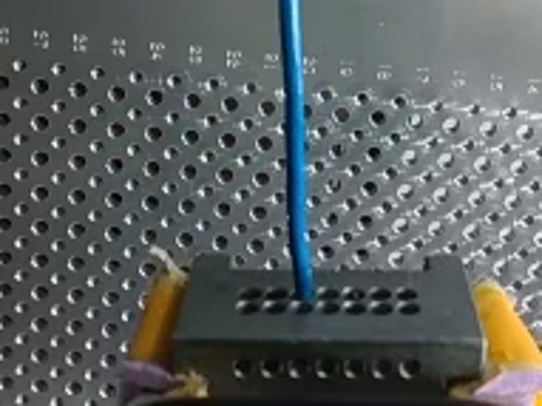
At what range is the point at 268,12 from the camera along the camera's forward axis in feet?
1.45

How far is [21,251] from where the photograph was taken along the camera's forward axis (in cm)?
49.2

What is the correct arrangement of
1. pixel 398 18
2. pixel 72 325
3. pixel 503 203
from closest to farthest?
pixel 398 18
pixel 503 203
pixel 72 325

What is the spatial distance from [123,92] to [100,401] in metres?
0.19

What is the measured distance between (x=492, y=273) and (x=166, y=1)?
236mm

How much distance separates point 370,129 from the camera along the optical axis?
0.46 m

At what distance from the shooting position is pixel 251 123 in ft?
1.52

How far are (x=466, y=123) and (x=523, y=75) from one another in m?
0.04

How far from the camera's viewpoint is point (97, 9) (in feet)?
1.46

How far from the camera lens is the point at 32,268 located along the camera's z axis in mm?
495

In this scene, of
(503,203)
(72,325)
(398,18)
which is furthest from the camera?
(72,325)

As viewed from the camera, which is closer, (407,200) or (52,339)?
(407,200)

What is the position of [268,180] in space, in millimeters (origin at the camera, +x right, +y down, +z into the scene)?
(-2, -13, 473)

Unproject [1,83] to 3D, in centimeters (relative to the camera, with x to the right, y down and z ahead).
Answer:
(-14.3, -6.4, 46.3)

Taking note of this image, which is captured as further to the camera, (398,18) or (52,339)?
(52,339)

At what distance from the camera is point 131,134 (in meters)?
0.47

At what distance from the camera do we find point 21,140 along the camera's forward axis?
1.548ft

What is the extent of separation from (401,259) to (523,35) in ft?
0.47

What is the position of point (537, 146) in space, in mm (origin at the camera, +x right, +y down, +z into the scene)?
(146, -31, 458)

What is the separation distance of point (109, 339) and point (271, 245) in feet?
0.37

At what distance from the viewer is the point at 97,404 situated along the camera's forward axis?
0.53m

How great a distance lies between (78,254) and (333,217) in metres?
0.15

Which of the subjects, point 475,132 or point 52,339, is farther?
point 52,339
